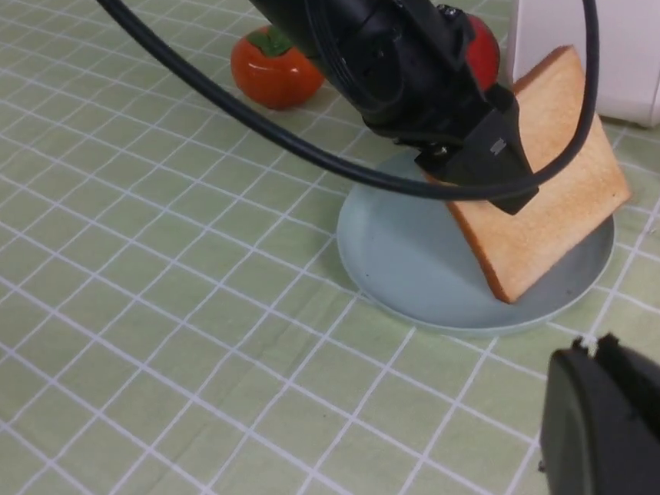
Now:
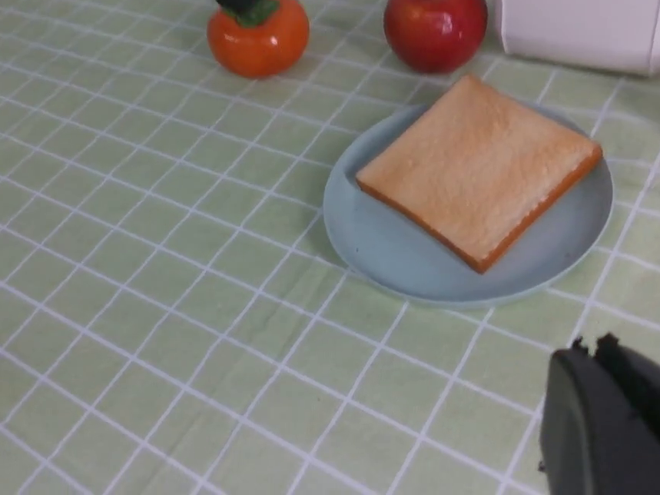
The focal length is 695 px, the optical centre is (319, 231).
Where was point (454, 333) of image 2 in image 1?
[458, 360]
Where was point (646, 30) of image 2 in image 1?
[651, 85]
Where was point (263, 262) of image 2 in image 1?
[275, 282]
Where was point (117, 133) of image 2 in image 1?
[137, 151]
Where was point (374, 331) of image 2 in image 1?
[381, 354]
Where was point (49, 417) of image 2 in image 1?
[57, 419]
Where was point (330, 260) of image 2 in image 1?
[340, 283]
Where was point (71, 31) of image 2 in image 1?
[95, 52]
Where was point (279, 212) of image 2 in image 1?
[292, 235]
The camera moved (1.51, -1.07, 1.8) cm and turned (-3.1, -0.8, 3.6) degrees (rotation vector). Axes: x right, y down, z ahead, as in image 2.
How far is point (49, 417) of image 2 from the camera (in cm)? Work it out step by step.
Match in image 1: (57, 419)
Lens distortion: small
Corrected for the turn = (57, 419) rotated by (3.1, 0.8, -3.6) degrees = (82, 394)
Disparity in x = 82 - 49 = 33 px
Pixels from centre = 82 - 319 = -237 px
Depth = (focal length · move right - pixels from centre · move ahead) / disparity = (695 · 1.51 - (-237) · 1.8) / 33 = (1049.45 - (-426.6)) / 33 = 1476.05 / 33 = 44.7 cm
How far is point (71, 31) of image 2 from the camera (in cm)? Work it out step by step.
Match in image 1: (95, 52)
Lens distortion: small
Corrected for the turn = (95, 52) rotated by (3.1, 0.8, -3.6) degrees = (90, 27)
Disparity in x = 90 - 71 = 19 px
Pixels from centre = 90 - 319 = -229 px
Depth = (focal length · move right - pixels from centre · move ahead) / disparity = (695 · 1.51 - (-229) · 1.8) / 19 = (1049.45 - (-412.2)) / 19 = 1461.65 / 19 = 76.9 cm
